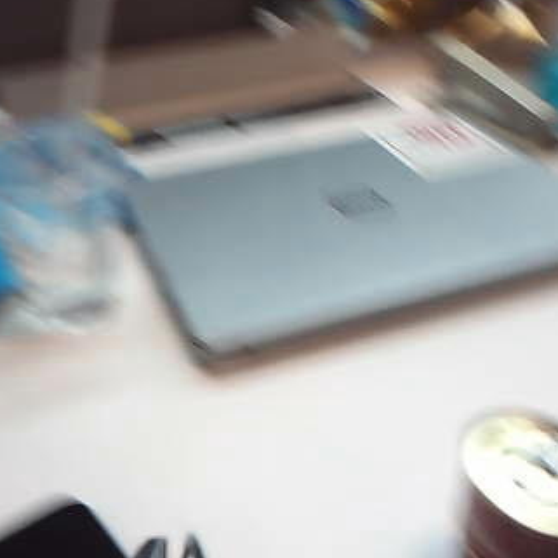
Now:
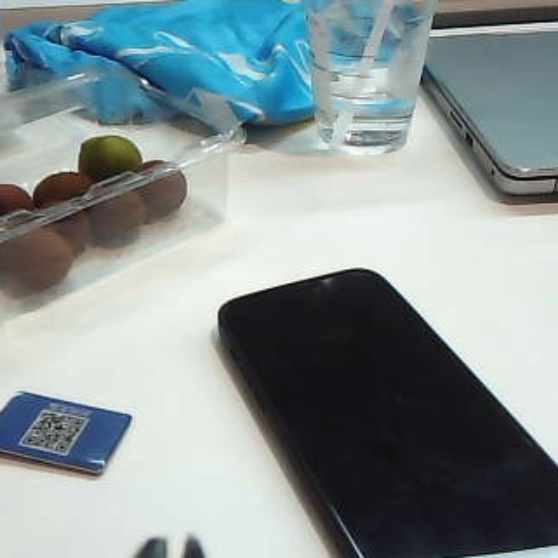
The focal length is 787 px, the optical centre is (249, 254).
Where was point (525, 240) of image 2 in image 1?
[227, 414]
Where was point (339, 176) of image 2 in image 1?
[50, 363]
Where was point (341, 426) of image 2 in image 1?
out of view
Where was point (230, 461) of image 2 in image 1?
out of view
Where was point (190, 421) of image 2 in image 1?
out of view
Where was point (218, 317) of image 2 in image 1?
out of view
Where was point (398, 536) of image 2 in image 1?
out of view
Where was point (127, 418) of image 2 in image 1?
out of view
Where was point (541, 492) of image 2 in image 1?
out of view
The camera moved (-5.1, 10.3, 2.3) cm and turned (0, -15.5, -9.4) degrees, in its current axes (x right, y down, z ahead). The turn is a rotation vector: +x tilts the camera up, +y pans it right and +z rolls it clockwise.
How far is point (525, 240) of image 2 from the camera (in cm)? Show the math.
In image 1: (227, 414)
Lens distortion: small
With the camera's turn undone = (227, 414) rotated by (0, 15.5, 9.4) degrees = (416, 430)
Shift in y = 430 - 240 = 190 px
Pixels from centre = 430 - 254 = 176 px
Depth = (focal length × move down - pixels from centre × move ahead) / shift = (787 × 10.3 - 176 × 2.3) / 190 = (8106.1 - 404.8) / 190 = 7701.3 / 190 = 40.5 cm
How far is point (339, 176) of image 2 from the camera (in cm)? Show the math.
In image 1: (50, 363)
Lens distortion: small
With the camera's turn undone = (50, 363) rotated by (0, 15.5, 9.4) degrees = (252, 344)
Shift in y = 344 - 176 = 168 px
Pixels from centre = 344 - 254 = 90 px
Depth = (focal length × move down - pixels from centre × move ahead) / shift = (787 × 10.3 - 90 × 2.3) / 168 = (8106.1 - 207) / 168 = 7899.1 / 168 = 47.0 cm
